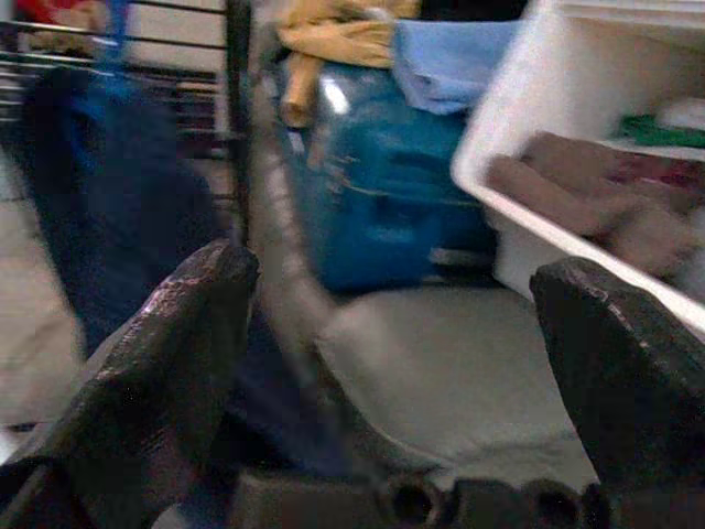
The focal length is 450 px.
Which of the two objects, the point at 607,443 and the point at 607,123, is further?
the point at 607,123

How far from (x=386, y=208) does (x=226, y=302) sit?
420 mm

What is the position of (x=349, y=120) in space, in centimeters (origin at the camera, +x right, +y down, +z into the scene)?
(-0.3, -15.4, 49.7)

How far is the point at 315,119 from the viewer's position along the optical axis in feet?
1.994

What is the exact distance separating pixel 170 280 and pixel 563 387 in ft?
0.263

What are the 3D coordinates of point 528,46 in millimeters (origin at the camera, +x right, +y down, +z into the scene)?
(148, -179, 374)

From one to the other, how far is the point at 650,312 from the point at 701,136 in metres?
0.435

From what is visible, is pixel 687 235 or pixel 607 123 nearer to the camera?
pixel 687 235

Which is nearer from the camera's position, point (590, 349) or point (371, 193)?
point (590, 349)

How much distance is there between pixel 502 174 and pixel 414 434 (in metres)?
0.241

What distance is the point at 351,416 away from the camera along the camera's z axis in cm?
42.3

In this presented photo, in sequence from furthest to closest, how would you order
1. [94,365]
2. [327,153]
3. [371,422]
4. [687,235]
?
1. [327,153]
2. [371,422]
3. [687,235]
4. [94,365]

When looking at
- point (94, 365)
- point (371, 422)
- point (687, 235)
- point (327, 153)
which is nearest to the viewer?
point (94, 365)

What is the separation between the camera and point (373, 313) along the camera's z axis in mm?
479

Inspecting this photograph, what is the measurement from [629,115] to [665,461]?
0.487 m

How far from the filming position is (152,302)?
0.238 feet

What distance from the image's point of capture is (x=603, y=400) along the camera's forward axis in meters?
0.077

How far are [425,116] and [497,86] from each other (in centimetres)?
10.7

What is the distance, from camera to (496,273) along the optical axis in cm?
53.3

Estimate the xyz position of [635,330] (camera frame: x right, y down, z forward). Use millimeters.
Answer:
(44, 11, 69)

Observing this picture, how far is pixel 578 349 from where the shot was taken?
84 millimetres

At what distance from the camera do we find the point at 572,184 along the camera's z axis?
1.212ft

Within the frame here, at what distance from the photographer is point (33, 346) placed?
0.970 meters
